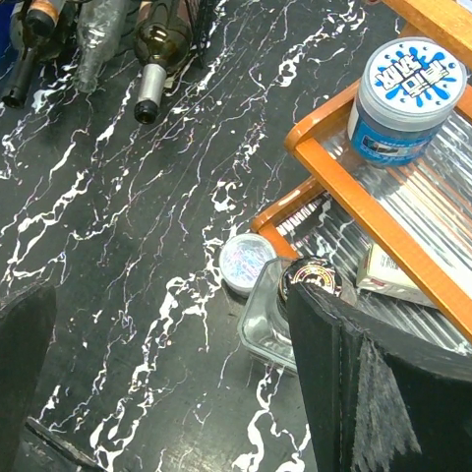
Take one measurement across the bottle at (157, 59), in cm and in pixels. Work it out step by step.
Physical size ≈ 5.8 cm
Edge pixels: (137, 56), (183, 63)
Size in pixels = √((183 - 137)² + (63 - 56)²) = 47 px
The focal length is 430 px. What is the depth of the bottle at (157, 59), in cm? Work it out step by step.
Depth = focal length · physical size / size in pixels = 430 · 5.8 / 47 = 53.1 cm
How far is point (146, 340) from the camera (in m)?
0.479
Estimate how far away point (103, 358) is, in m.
0.480
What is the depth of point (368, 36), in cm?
55.9
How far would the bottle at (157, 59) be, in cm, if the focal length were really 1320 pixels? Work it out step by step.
Depth = focal length · physical size / size in pixels = 1320 · 5.8 / 47 = 162.9 cm
